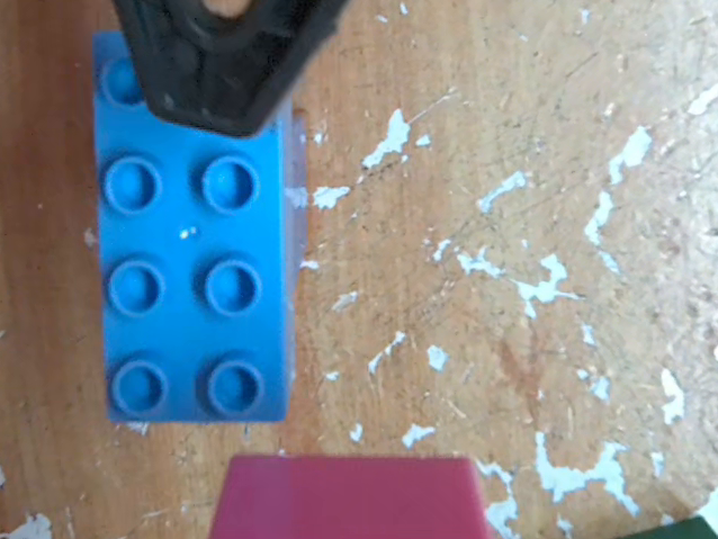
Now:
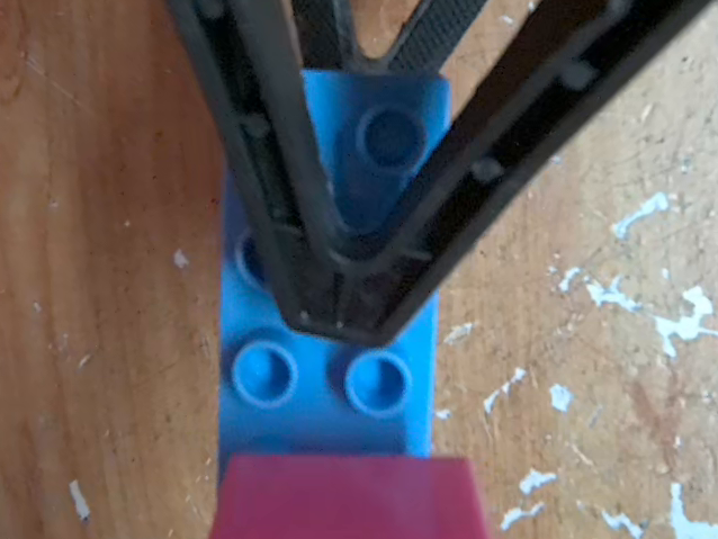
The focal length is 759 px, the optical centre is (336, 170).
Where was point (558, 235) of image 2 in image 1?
[431, 211]
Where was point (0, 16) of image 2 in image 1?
out of view
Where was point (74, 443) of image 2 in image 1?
out of view
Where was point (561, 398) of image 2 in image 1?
[437, 358]
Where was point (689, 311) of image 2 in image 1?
[546, 276]
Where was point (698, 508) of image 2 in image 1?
[560, 454]
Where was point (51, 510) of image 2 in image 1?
out of view
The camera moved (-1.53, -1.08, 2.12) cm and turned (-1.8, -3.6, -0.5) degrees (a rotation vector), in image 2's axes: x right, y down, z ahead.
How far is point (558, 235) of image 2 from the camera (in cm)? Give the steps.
In image 1: (431, 211)
Lens distortion: small
Without the rotation = (431, 211) rotated by (1.8, 3.6, 0.5) degrees = (479, 188)
Shift in x = 479 - 558 = -79 px
Pixels from centre = 479 - 336 = 143 px
Depth = (focal length * move right - pixels from centre * move ahead) / shift = (759 * (-1.53) - 143 * 2.12) / (-79) = (-1161.27 - 303.16) / (-79) = -1464.43 / (-79) = 18.5 cm
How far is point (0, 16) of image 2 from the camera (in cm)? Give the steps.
In image 1: out of view, so can't triangulate
Estimated depth: about 18.6 cm
